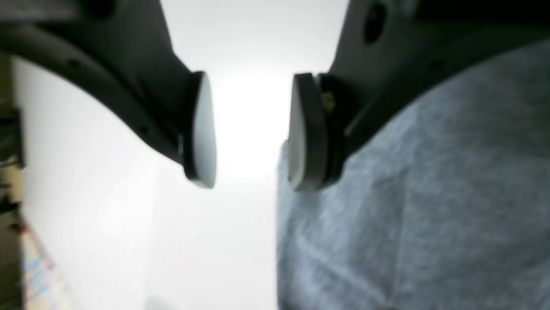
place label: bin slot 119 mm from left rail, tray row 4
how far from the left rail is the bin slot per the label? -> 119 mm
How much depth separates the spot located at (444, 206) from the surface at (68, 111)? Answer in a sentence. -> In this image, the surface at (68, 111) is behind the spot located at (444, 206) by roughly 28.2 centimeters.
Say the depth of the surface at (331, 226). Answer in a sentence. -> The z-distance from the camera to the surface at (331, 226) is 19.9 centimeters.
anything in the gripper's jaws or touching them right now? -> The jaws are open with nothing held between them, though the right one overlaps the grey cloth in view and may be touching it.
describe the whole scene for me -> Two dark gripper jaws reach down from the top of the frame, spread apart over a plain white surface. A grey piece of fabric with some creases fills much of the right side. Along the left edge there are blurry dark and multicoloured items that are hard to make out.
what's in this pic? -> A wrist-camera view of an open dark two-jaw gripper over a white surface, with a grey cloth on the right.
